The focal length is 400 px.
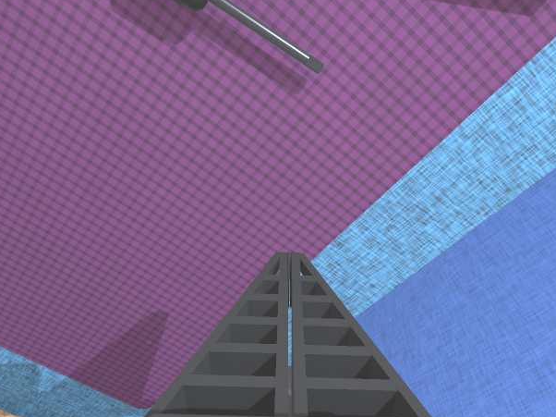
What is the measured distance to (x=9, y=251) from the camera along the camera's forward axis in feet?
1.12

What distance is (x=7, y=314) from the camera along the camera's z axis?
38.1 centimetres

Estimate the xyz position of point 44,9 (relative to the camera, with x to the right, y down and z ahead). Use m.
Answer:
(-0.139, -0.118, 0.243)

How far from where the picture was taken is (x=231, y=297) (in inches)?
13.94

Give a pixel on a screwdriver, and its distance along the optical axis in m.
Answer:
[246, 18], 0.224 m

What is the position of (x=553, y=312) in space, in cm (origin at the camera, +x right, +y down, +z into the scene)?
(35.2, 13.2, 50.6)

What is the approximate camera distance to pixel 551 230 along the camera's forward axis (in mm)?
578

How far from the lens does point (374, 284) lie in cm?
33.9

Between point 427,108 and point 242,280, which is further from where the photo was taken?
point 242,280

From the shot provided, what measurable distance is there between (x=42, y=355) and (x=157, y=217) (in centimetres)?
22.4

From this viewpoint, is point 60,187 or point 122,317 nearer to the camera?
point 60,187

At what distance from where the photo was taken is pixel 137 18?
242mm

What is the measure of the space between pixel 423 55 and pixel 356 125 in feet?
0.19

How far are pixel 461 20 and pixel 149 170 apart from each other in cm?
22.4

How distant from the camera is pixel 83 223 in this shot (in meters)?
0.32

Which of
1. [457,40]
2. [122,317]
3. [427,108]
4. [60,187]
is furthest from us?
[122,317]

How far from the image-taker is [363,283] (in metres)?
0.34

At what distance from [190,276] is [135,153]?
4.58 inches
